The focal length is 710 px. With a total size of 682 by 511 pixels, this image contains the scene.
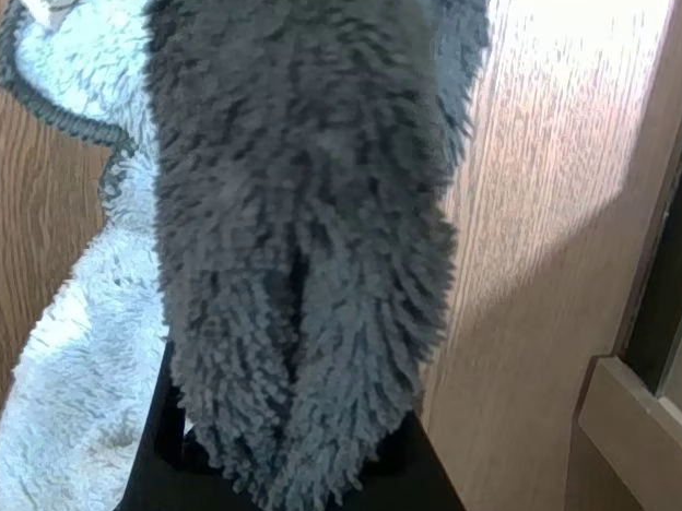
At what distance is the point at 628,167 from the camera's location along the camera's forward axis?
394 millimetres

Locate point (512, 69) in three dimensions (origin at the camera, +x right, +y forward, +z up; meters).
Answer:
(0.082, 0.370, 0.092)

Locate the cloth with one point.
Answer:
(289, 190)

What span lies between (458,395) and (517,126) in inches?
6.57

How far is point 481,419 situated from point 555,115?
189 millimetres

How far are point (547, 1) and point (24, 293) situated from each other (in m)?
0.33

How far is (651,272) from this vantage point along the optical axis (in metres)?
0.42

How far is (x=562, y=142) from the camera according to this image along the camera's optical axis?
387mm

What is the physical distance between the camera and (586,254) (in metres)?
0.41

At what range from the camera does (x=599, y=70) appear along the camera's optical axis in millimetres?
373

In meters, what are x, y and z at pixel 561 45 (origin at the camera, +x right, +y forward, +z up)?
(0.104, 0.367, 0.101)

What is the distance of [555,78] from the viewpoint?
0.37 metres

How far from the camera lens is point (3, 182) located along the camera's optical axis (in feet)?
1.26

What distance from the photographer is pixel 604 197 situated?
15.76 inches

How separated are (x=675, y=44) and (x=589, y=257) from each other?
11.3cm
